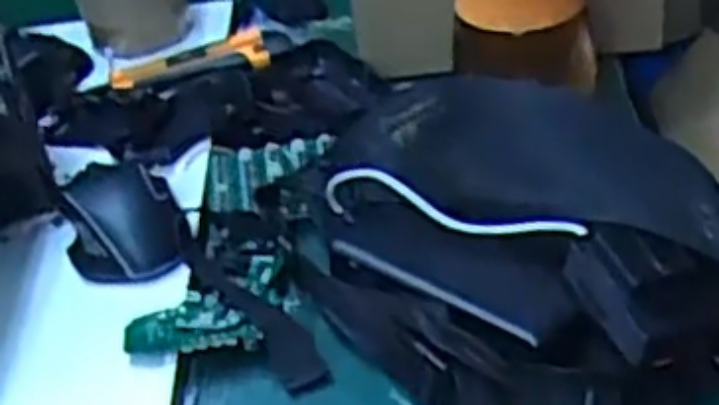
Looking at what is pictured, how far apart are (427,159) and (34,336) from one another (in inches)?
10.04

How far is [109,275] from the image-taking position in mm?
719

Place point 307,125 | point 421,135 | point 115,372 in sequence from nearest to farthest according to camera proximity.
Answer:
point 115,372 < point 421,135 < point 307,125

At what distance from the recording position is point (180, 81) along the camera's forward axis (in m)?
0.880

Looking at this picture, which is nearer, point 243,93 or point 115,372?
point 115,372

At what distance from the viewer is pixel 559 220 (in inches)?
25.09

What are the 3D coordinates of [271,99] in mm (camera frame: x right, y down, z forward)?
(-63, -74, 864)

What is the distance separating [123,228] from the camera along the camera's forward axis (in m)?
0.718

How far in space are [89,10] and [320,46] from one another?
190 mm

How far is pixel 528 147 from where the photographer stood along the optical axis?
65.4 cm

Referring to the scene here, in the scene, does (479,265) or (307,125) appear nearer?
(479,265)

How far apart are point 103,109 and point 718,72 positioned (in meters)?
0.460

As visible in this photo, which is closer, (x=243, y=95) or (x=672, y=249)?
(x=672, y=249)

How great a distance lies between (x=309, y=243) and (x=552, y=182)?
15.1 cm

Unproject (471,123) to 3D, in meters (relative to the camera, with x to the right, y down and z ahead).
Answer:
(0.066, -0.047, 0.704)

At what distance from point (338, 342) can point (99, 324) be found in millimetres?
143

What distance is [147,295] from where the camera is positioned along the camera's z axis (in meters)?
0.692

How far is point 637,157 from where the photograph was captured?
63.8 centimetres

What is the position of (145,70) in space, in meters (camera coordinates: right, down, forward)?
(-0.159, -0.098, 0.898)

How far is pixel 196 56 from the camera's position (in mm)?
908

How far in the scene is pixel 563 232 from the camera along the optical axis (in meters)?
0.633

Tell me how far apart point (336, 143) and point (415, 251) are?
13.0 cm

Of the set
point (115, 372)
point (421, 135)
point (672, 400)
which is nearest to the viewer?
point (672, 400)
